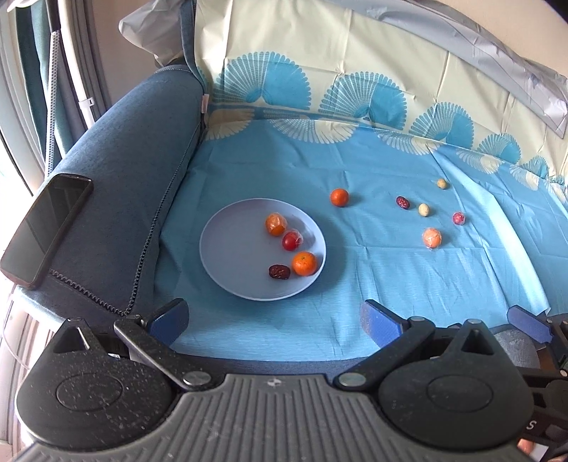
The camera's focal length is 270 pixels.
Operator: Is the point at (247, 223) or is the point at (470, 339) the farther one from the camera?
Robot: the point at (247, 223)
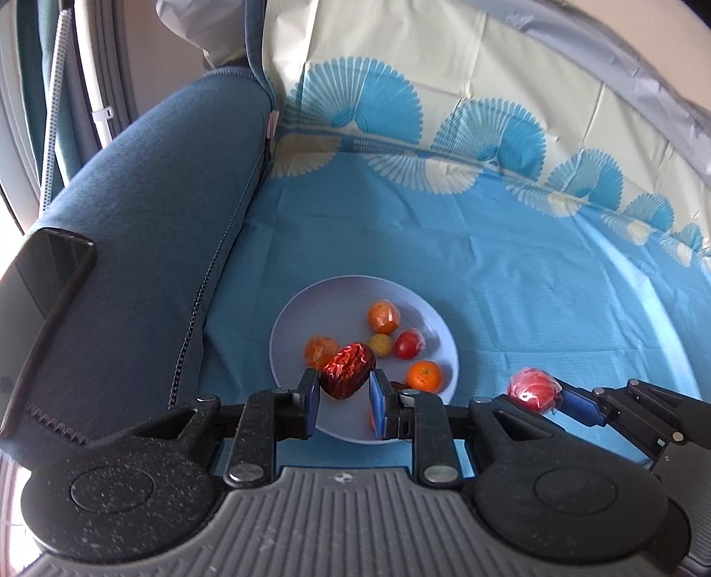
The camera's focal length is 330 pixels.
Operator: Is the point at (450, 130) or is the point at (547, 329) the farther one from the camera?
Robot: the point at (450, 130)
